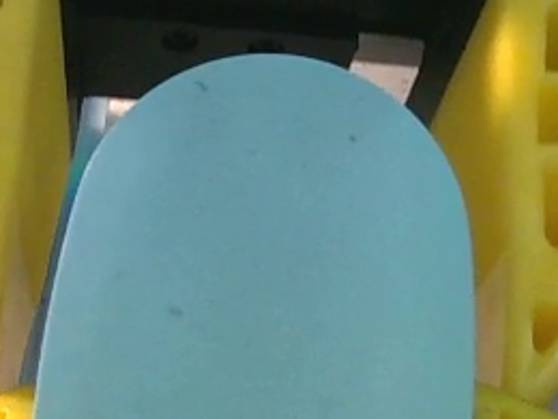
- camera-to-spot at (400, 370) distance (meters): 0.077
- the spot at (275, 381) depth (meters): 0.075
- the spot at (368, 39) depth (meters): 0.148
